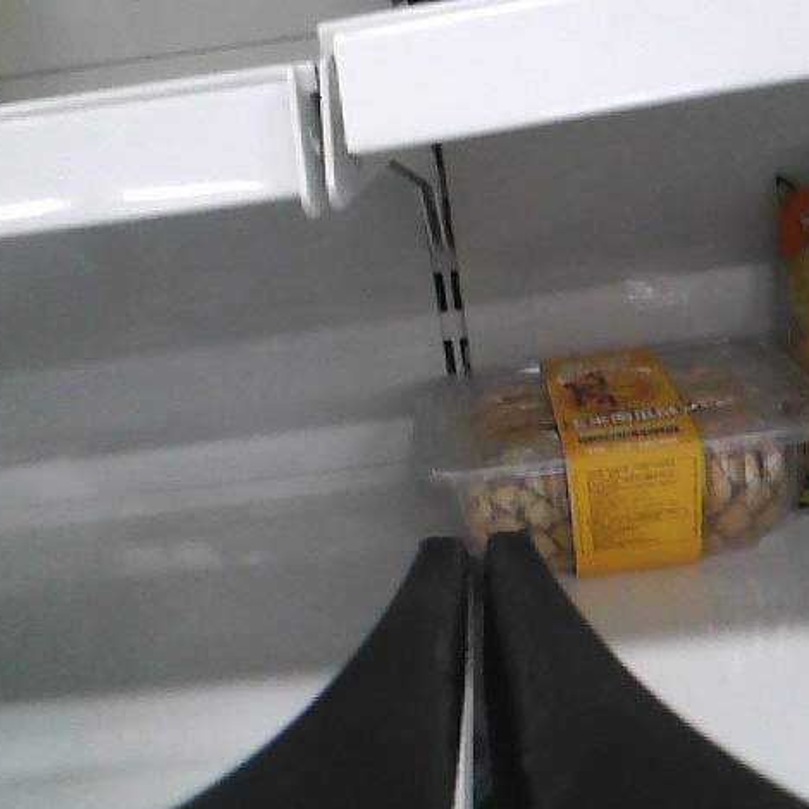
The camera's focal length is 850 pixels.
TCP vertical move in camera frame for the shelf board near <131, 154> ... Up.
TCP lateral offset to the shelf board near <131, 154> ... Left: 8.5 cm.
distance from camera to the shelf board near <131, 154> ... 21.8 cm.
